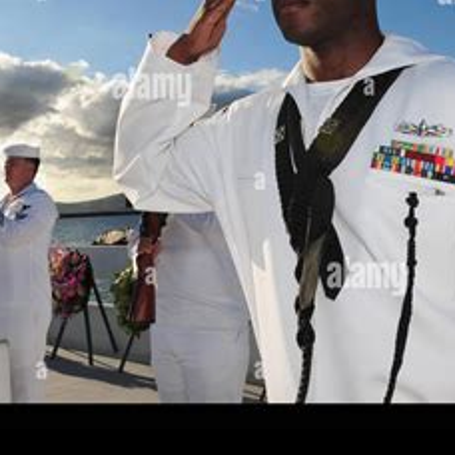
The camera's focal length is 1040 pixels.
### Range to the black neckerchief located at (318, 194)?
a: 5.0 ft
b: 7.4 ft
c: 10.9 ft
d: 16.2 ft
b

